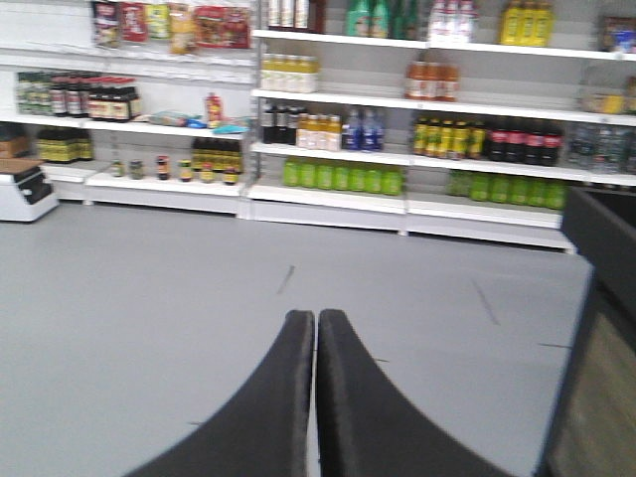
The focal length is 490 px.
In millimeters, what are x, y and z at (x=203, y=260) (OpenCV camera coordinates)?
(-525, 171, 2318)

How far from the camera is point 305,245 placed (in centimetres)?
255.2

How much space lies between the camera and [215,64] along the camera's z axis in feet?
9.732

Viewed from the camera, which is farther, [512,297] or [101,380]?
[512,297]

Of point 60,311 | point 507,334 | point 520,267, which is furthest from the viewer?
point 520,267

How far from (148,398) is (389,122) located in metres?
2.136

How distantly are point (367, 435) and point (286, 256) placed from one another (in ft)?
7.748

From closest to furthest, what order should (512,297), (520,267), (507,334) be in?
(507,334) → (512,297) → (520,267)

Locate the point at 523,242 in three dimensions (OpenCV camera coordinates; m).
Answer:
(1.144, 0.101, 2.711)

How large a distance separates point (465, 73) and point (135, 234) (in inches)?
76.94

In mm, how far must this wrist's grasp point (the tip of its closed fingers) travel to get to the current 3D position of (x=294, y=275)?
2128

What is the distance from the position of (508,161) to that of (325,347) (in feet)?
8.942

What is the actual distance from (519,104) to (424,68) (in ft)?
1.836

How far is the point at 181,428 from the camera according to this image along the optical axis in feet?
4.427

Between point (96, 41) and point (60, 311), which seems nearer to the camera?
point (60, 311)

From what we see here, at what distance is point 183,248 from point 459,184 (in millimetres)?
1613

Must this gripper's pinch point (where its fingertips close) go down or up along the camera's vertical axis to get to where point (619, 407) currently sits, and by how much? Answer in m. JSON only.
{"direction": "down", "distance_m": 0.278}

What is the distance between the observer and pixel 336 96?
266.3 cm

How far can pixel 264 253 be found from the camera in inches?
95.72

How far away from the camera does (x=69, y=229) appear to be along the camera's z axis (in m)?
2.584

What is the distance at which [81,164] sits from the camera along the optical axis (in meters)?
3.174

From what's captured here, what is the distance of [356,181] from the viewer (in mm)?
2915

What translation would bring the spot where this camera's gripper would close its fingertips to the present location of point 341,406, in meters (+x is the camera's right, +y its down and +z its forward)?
(0.004, -0.001, -0.042)

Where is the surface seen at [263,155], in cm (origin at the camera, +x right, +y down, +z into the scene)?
(-32.6, -44.1, 313.3)

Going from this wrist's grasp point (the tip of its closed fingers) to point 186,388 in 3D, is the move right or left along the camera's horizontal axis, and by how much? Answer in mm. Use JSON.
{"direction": "left", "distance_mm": 388}

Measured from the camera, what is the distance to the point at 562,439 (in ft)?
3.324

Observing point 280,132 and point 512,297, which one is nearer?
point 512,297
